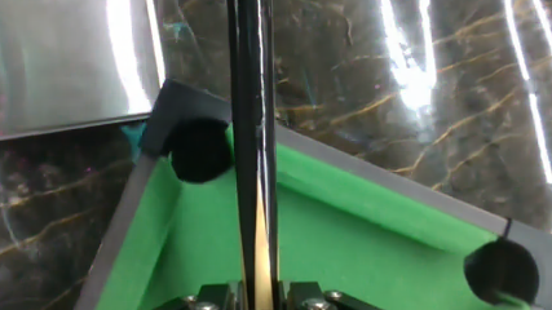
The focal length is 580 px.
point (269,72) z-depth (m) ... 0.154
direct distance point (96,193)–point (84,23) (m) ... 0.102
point (332,80) depth beyond point (261,71) (m) ... 0.218
